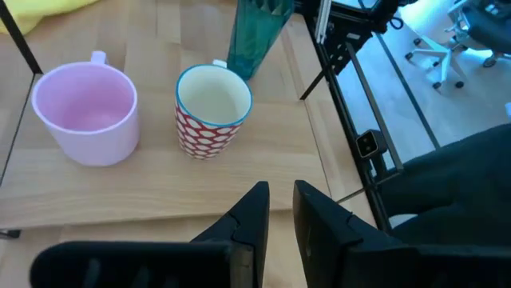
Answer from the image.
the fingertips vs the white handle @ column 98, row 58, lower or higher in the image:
Lower.
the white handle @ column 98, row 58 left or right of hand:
Left.
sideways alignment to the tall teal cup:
Left 2 mm.
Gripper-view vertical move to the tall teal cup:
Up.
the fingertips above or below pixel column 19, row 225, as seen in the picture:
Above.
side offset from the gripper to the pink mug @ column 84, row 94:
Left 205 mm.
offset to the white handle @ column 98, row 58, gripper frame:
Left 184 mm, up 50 mm and forward 197 mm.
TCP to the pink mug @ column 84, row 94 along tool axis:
192 mm.
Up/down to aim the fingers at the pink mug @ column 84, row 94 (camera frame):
Up.
